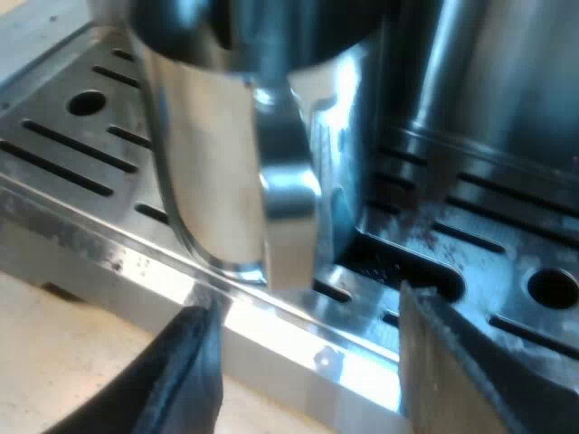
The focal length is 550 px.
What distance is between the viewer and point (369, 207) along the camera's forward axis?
0.748 ft

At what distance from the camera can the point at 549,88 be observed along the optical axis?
21.8cm

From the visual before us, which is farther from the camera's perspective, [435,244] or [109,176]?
[109,176]

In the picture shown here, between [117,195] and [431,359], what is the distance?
0.545ft

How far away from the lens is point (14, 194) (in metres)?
0.234

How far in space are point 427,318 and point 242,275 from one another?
0.349 ft

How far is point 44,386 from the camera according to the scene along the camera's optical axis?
0.778 ft

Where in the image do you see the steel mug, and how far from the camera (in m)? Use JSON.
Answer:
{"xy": [217, 154], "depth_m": 0.156}

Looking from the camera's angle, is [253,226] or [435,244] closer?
[253,226]

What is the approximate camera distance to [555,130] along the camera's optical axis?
229 mm

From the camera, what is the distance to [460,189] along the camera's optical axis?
23.4 cm

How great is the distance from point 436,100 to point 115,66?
0.164m

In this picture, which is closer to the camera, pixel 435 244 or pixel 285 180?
pixel 285 180

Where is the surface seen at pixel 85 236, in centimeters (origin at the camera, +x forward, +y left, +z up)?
(22.2, 8.5, -0.4)

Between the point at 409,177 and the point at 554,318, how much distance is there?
8.1 cm

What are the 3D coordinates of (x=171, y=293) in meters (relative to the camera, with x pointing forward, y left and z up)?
(0.206, 0.047, -0.025)

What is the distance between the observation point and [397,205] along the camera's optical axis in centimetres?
22.9

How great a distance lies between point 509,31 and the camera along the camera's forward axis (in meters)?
0.209
